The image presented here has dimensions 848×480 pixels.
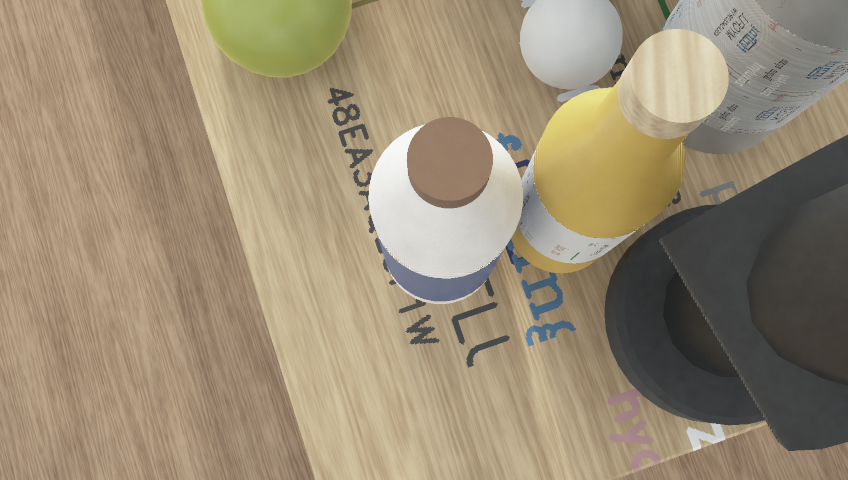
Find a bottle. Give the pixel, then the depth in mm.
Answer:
(617, 152), 297 mm

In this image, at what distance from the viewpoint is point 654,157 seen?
0.293m

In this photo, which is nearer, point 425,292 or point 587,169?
point 587,169

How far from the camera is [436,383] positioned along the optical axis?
1.539 ft

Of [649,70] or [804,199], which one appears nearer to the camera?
[649,70]

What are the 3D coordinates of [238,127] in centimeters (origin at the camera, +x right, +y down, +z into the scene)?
(-10.9, -6.6, 49.5)

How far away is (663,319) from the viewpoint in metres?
0.440

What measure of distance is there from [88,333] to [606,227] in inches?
38.61

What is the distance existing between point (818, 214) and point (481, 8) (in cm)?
30.3

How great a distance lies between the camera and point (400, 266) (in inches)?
14.70

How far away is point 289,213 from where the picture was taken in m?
0.486

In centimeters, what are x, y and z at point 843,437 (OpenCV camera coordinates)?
(15.0, 7.1, 30.3)

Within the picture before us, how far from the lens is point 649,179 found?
314 mm

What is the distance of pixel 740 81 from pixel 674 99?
0.159m

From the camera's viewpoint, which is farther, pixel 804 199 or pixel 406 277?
pixel 406 277

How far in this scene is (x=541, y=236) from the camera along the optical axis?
41.0 cm

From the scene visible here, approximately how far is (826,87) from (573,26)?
12.8 centimetres

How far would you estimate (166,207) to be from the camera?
118.6cm
